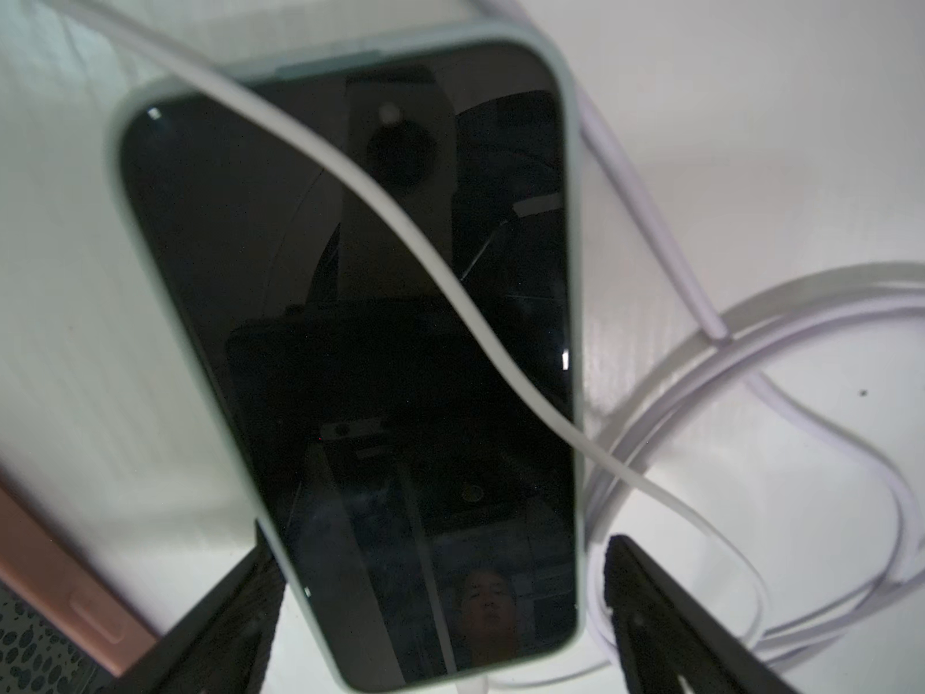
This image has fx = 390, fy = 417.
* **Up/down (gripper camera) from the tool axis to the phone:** Up.
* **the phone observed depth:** 8.8 centimeters.
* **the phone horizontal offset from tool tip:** 0.7 centimeters to the left.
